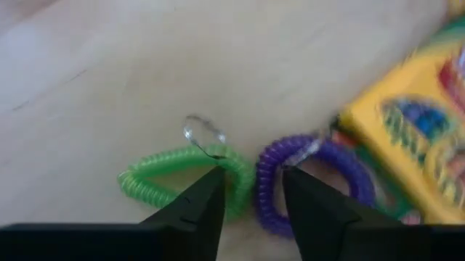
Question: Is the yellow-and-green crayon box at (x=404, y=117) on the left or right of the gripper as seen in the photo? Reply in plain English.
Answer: Right!

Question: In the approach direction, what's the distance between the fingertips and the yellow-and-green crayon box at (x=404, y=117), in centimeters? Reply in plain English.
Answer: It's 0.6cm.

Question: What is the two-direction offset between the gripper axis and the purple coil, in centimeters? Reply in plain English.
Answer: The move is 3.3cm right and 1.1cm up.

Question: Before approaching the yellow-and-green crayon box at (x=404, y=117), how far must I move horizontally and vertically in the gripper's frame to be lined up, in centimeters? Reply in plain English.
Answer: Move 6.7cm right and 2.6cm up.

